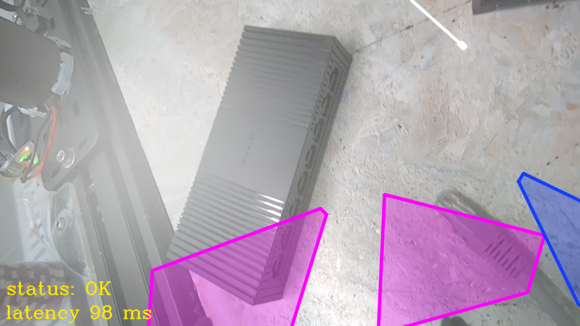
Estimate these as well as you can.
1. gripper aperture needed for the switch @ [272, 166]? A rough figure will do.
I'd estimate 70 mm.
